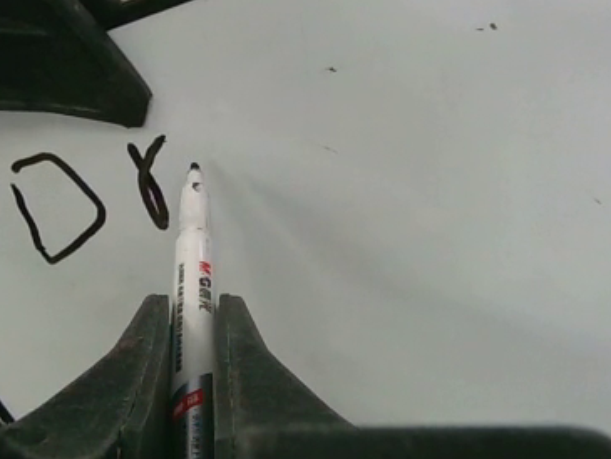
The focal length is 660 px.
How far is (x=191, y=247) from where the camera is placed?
155 millimetres

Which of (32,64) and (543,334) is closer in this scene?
(32,64)

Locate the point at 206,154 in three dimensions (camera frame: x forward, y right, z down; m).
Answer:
(0.196, -0.030, -0.022)

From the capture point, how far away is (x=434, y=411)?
0.250 m

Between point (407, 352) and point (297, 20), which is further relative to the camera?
point (407, 352)

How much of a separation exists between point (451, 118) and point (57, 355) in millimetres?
171

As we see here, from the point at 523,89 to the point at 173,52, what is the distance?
0.308ft

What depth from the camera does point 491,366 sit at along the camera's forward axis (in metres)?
0.234

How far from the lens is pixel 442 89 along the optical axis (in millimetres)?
180

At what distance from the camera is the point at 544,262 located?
209 millimetres

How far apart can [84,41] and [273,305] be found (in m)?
0.107

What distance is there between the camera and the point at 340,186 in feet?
0.651

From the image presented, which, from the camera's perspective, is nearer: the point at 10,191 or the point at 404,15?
the point at 404,15

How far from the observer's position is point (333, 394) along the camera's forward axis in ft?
0.813

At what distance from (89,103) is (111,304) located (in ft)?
0.267

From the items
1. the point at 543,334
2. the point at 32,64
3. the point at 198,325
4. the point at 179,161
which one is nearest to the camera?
the point at 198,325

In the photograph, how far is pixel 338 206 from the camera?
0.202m

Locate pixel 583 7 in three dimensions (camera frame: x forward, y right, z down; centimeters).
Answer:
(16.7, 6.7, -5.4)

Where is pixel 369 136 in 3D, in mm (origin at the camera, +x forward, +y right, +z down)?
(189, 17, -26)

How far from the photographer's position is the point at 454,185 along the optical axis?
0.642 ft

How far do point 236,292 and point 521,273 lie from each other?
0.091 m

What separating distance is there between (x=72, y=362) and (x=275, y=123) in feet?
0.434

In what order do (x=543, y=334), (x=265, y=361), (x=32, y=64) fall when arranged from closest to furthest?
(x=265, y=361) < (x=32, y=64) < (x=543, y=334)
